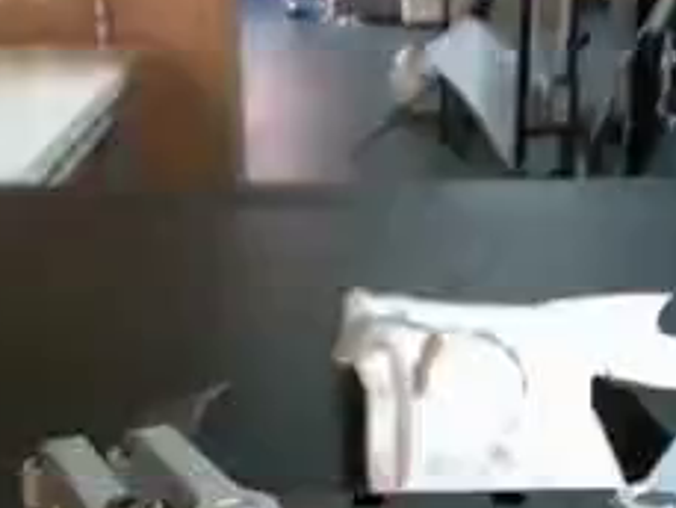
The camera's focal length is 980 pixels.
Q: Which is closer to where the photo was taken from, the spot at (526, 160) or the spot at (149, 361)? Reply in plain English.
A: The spot at (149, 361) is nearer the lens.
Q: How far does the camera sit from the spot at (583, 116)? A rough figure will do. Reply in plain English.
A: I'd estimate 3.0 metres.
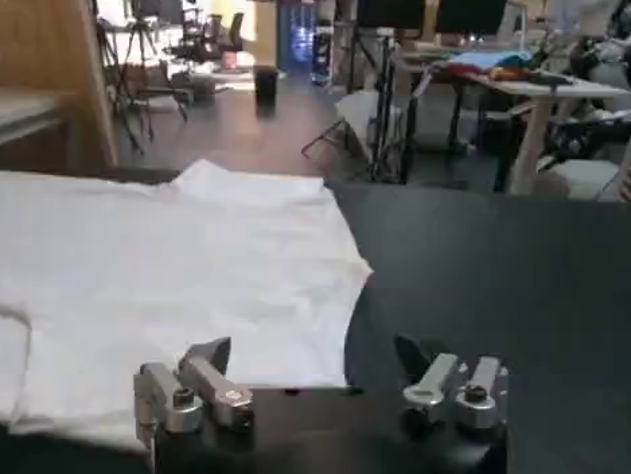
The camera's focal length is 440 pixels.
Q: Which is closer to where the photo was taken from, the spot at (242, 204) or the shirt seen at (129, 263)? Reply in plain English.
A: The shirt seen at (129, 263) is nearer the lens.
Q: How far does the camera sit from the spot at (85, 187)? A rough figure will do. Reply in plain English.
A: I'd estimate 0.5 metres.
